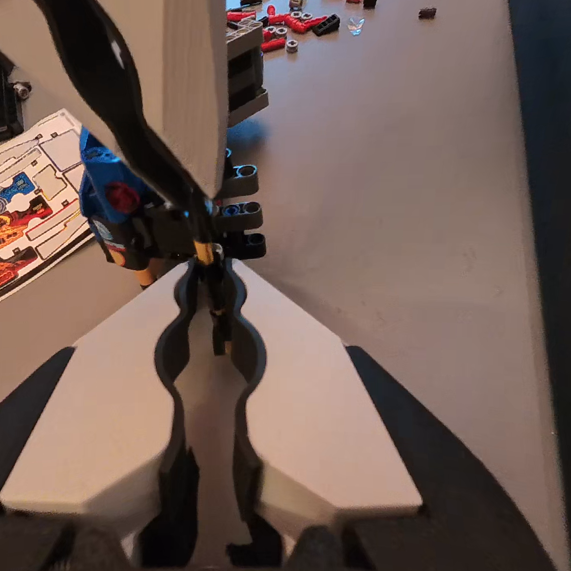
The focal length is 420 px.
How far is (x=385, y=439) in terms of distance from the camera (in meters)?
0.076

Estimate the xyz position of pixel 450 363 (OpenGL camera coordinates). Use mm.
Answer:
(62, -32, -181)

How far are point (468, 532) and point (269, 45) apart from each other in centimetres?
29.6

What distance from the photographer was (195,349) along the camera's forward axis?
0.178m

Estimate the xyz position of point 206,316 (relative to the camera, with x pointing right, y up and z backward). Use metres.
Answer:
(-0.038, -0.015, -0.187)

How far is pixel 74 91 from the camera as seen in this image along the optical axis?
0.284 feet

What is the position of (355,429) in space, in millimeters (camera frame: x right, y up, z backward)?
(11, -26, -77)

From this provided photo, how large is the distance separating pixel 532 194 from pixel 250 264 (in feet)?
0.446

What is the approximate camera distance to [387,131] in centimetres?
25.1

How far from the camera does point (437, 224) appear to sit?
0.713 feet

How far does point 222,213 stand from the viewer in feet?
0.494

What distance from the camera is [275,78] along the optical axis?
0.275 meters

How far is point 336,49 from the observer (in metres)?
0.290

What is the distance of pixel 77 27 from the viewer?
8.4 centimetres
